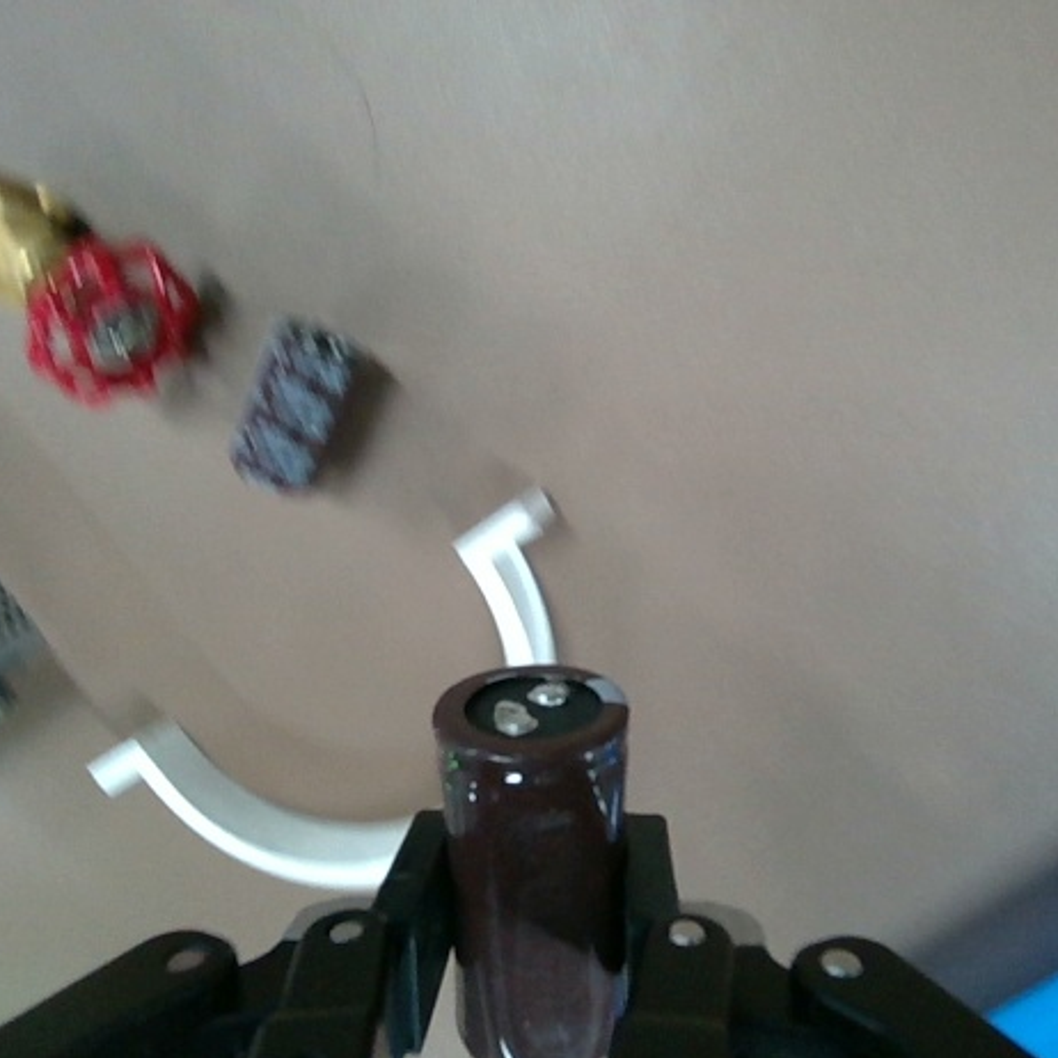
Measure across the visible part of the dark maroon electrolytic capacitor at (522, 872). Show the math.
Real size ~ 2.6 cm
Opposite edges: (452, 872), (621, 872)
Size in pixels = 621 - 452 = 169 px
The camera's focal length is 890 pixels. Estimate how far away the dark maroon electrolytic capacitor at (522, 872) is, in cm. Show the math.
Depth = focal length * real size / size in pixels = 890 * 2.6 / 169 = 13.7 cm
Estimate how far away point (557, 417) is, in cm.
27.5
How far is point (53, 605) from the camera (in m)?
0.331
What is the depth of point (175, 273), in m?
0.262
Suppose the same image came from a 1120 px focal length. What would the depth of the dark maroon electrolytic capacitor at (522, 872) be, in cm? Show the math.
Depth = focal length * real size / size in pixels = 1120 * 2.6 / 169 = 17.2 cm
